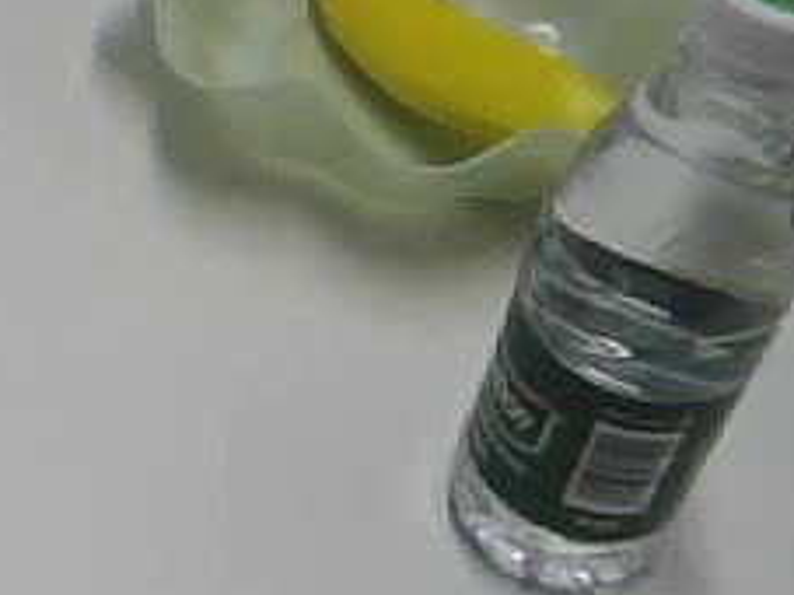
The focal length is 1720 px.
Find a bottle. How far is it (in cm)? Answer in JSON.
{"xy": [662, 264], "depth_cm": 37.0}
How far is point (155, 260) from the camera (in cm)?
51.7
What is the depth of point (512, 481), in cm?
42.5
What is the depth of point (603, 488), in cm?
41.3
